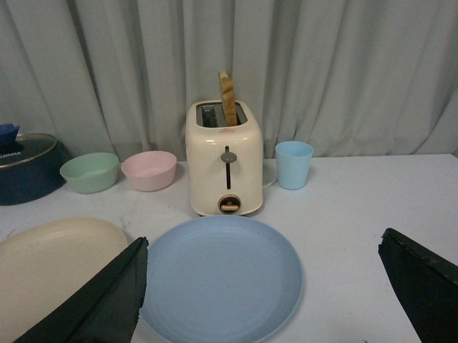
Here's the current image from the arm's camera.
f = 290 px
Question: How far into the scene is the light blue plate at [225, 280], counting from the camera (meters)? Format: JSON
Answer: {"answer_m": 0.404}

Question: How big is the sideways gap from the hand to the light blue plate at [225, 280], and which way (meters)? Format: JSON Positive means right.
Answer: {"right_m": -0.015}

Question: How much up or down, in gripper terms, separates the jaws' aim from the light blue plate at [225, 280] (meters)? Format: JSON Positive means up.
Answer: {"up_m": -0.263}

